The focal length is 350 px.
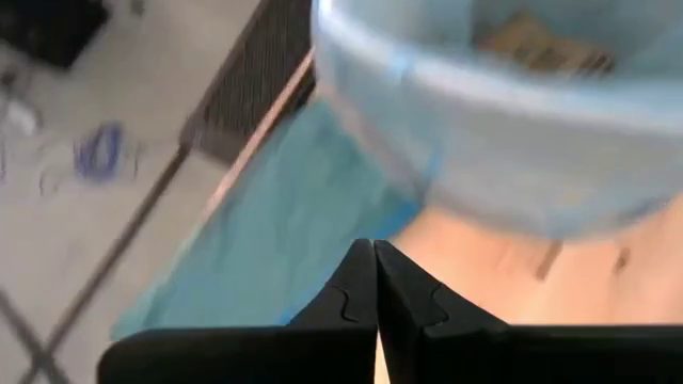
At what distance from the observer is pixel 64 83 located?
6.452 ft

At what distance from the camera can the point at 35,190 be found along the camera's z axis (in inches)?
69.43

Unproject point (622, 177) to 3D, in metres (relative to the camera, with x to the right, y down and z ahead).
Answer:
(0.091, -0.006, 0.112)

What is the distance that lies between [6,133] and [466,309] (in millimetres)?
2763

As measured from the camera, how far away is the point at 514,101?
0.377 ft

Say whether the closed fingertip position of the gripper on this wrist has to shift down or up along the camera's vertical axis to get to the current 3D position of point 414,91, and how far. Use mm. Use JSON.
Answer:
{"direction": "up", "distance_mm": 59}

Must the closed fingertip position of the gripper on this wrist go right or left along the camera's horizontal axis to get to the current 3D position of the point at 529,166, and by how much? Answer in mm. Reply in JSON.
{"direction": "right", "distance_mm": 56}

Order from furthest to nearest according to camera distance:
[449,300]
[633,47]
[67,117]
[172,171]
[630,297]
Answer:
[67,117] → [172,171] → [630,297] → [633,47] → [449,300]

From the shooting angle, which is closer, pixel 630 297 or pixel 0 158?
pixel 630 297

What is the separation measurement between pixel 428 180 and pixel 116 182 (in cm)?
184.5

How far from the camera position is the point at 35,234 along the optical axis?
1.670 meters

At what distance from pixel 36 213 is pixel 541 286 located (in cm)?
220.9

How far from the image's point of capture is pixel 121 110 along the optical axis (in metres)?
1.767

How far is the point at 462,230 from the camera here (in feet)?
1.265

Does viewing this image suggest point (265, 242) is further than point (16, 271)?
No

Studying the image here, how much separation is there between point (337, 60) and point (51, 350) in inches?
75.76

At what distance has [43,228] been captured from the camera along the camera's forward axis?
166.8 centimetres

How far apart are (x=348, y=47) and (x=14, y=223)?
91.25 inches

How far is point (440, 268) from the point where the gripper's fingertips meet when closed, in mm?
292

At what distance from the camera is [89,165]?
1.708 m

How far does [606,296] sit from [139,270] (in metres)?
1.587

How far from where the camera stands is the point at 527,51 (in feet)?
0.966

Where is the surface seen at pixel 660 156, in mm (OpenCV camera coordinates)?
(96, -12, 103)

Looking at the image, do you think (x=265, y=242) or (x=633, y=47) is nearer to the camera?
(x=633, y=47)

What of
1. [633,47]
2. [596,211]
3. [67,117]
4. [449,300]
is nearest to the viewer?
[449,300]

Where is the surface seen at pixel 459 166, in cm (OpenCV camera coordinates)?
(4.6, -1.2, 13.8)

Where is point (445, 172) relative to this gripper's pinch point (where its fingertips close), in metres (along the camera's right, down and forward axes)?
(0.032, -0.029, 0.034)
